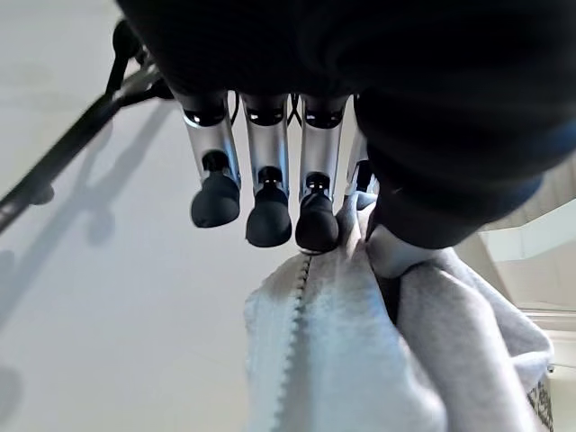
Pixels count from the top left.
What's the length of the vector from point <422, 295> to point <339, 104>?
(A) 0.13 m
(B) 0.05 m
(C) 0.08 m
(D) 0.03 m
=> C
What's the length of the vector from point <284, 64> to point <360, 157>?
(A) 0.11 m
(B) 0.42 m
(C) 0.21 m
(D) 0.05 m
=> D
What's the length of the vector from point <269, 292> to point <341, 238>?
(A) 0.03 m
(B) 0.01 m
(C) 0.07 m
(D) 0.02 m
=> A
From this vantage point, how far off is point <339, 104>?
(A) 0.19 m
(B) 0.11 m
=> B
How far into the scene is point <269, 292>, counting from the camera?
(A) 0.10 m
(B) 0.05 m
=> A
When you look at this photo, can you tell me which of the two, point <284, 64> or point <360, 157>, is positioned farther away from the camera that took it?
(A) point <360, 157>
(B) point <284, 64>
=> A
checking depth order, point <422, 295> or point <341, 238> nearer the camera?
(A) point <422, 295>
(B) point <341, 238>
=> A
